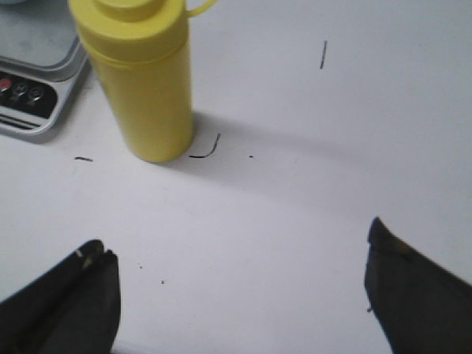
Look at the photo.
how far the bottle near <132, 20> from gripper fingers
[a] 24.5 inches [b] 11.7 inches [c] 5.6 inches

c

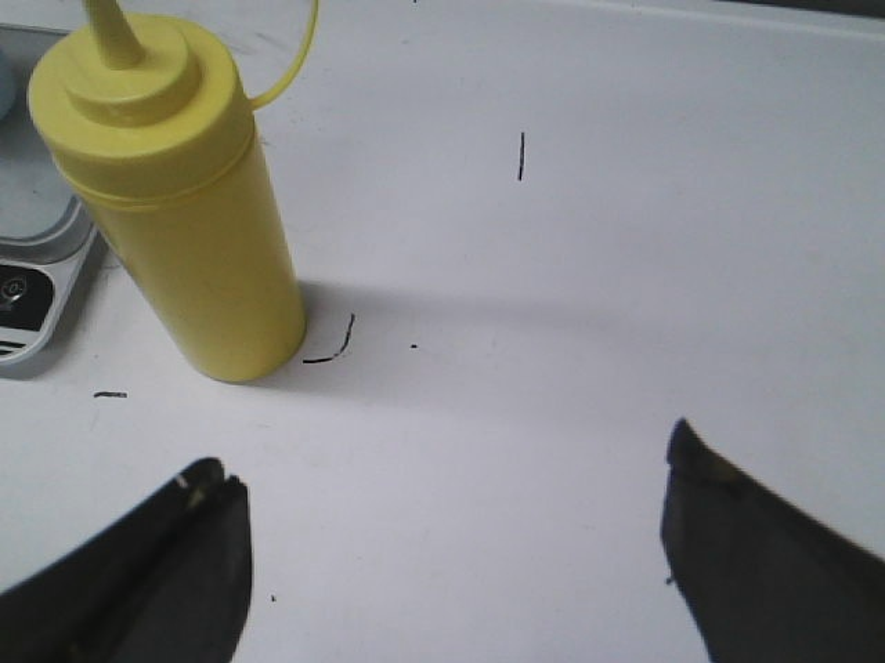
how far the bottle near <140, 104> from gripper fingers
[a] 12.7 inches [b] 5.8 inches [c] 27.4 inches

b

